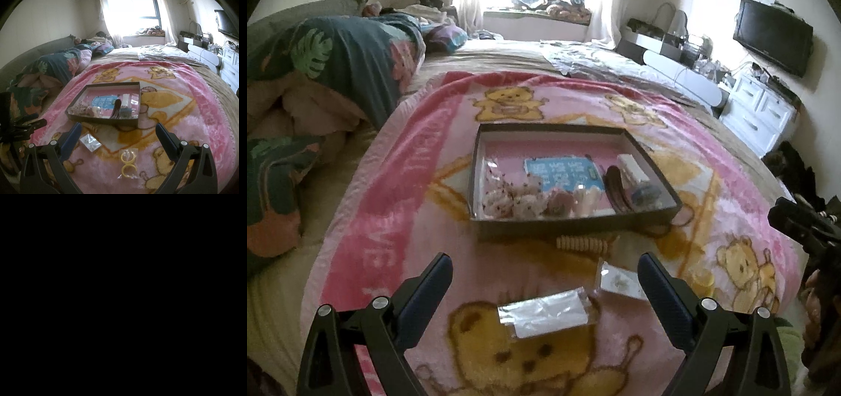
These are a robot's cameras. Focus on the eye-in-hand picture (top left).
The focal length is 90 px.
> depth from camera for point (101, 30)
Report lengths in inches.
87
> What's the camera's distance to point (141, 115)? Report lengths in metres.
0.32
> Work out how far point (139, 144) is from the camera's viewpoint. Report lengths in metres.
0.23
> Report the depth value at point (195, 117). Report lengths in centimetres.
25
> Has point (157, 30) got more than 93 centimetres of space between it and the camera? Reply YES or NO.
YES
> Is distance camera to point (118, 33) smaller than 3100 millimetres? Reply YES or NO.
YES
